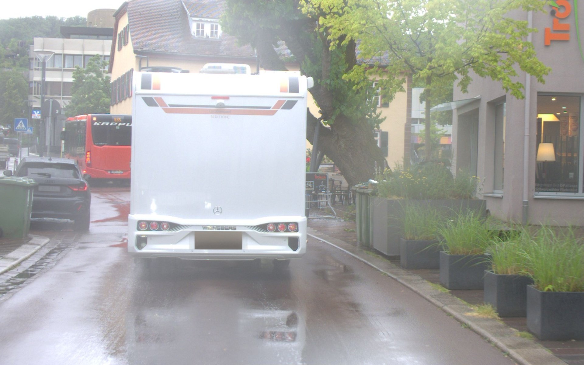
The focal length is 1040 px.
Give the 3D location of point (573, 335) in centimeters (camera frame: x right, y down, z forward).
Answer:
(228, 125, 839)

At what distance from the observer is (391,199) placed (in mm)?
15871

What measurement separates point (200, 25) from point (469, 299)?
52959 mm

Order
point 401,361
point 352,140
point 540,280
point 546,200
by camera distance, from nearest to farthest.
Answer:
point 401,361, point 540,280, point 546,200, point 352,140

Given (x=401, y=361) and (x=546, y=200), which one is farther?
(x=546, y=200)

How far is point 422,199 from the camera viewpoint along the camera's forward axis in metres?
15.6

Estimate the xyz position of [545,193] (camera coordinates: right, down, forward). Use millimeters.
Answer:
(5776, 331, 23594)

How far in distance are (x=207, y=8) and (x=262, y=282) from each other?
5048cm

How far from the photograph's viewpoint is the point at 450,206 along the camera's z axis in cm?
1547

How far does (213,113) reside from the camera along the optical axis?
12751mm

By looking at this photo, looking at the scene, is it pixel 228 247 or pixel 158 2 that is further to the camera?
pixel 158 2

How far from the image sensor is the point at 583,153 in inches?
1127

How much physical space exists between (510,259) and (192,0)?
5654cm

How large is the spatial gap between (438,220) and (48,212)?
10.2 metres

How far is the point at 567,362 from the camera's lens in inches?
304

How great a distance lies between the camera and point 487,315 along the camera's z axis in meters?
9.91

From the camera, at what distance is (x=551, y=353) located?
325 inches

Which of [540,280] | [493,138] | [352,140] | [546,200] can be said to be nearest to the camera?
[540,280]

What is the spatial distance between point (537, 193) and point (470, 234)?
1195 centimetres

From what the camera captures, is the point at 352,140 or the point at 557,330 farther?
the point at 352,140

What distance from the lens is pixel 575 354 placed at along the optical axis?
815 cm

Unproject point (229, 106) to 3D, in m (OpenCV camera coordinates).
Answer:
(-0.75, -0.88, 12.75)

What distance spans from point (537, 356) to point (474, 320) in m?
1.72
